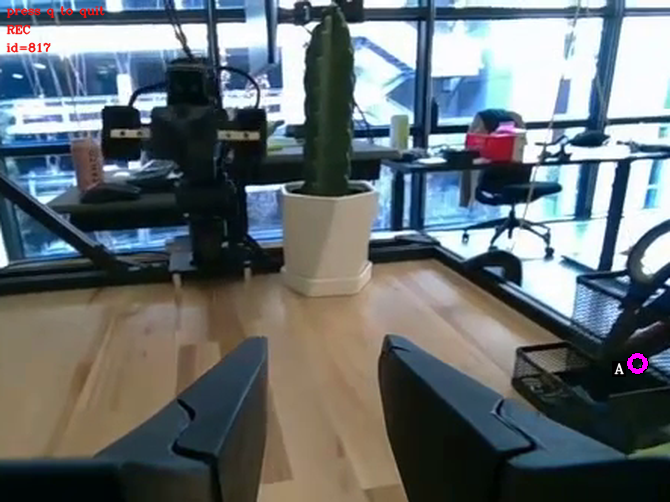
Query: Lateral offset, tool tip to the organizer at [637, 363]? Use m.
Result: 0.270 right
